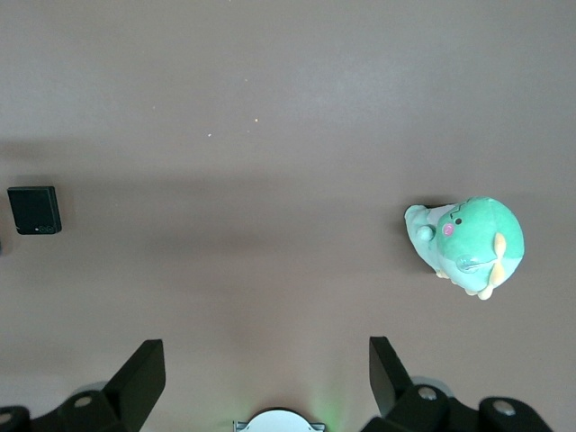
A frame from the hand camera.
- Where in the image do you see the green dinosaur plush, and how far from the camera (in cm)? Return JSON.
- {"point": [467, 245], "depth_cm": 42.9}
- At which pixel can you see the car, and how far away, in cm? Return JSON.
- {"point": null, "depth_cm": null}
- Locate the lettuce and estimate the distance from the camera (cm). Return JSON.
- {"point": null, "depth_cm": null}
